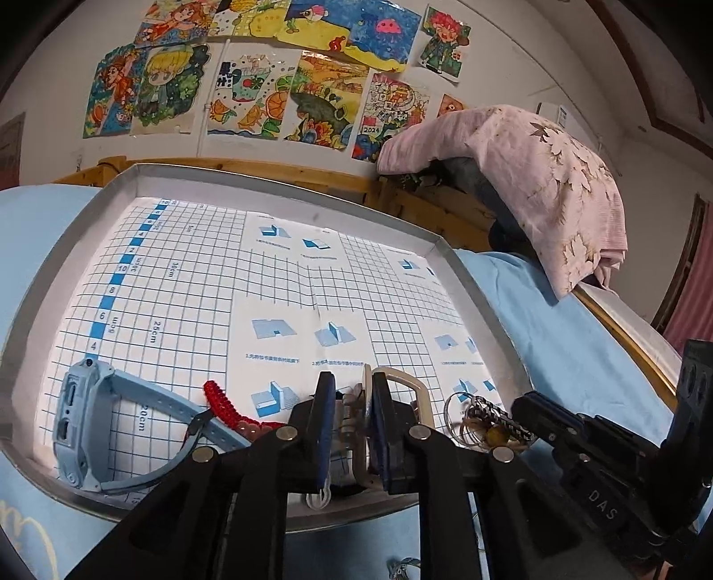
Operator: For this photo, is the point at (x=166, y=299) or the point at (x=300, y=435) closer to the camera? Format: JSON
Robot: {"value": "point at (x=300, y=435)"}
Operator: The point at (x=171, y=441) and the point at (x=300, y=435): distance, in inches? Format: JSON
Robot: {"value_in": 3.0}
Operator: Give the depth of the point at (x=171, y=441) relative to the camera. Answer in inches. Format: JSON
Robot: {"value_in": 3.8}
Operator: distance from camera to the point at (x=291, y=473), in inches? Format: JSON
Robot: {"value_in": 2.6}
